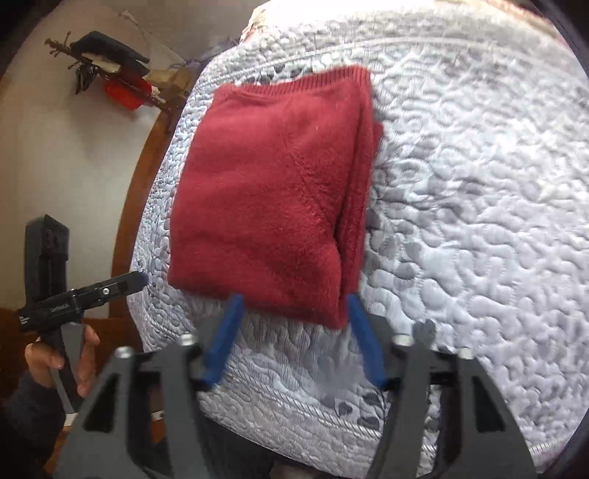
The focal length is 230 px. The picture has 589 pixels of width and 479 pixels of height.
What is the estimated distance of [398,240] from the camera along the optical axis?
209 mm

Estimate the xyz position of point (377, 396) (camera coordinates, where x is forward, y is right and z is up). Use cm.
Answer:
(19.6, 9.0, -17.3)

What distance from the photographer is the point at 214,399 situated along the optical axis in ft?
0.96

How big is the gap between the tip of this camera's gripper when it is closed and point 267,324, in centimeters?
15.3

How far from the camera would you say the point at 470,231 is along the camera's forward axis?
0.17 meters

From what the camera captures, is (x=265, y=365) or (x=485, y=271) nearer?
(x=485, y=271)

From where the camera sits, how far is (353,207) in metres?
0.21

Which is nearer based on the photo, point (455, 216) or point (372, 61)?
point (455, 216)

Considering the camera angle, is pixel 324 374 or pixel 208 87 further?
pixel 208 87

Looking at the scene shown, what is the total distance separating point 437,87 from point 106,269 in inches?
90.65

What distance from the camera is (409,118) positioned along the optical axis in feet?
0.70

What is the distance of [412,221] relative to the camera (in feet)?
0.67

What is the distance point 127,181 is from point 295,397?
211.9cm

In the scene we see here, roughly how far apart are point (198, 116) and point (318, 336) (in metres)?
0.44

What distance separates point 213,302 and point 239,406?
173mm

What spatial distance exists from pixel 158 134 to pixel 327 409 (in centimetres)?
233.7

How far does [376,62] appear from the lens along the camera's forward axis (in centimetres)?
23.1

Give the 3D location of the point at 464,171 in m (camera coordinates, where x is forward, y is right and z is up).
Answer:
(0.177, 0.173, 0.072)

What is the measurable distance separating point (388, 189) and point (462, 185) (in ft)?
0.27

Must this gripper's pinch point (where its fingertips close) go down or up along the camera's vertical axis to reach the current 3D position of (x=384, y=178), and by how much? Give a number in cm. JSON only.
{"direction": "up", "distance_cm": 10.5}

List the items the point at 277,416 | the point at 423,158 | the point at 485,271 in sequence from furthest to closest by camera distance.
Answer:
the point at 277,416 → the point at 423,158 → the point at 485,271

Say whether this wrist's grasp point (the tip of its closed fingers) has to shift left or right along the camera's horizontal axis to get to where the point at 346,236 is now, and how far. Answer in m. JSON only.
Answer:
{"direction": "right", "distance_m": 0.045}

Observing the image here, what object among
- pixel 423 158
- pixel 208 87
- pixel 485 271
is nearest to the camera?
pixel 485 271

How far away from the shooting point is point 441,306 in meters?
0.18

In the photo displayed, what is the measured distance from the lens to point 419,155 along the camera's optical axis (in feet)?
0.67

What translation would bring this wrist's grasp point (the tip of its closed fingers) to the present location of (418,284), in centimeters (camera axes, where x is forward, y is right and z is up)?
(6.4, 11.7, -0.5)

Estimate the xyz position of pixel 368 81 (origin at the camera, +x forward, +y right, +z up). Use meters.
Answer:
(0.216, 0.089, 0.197)
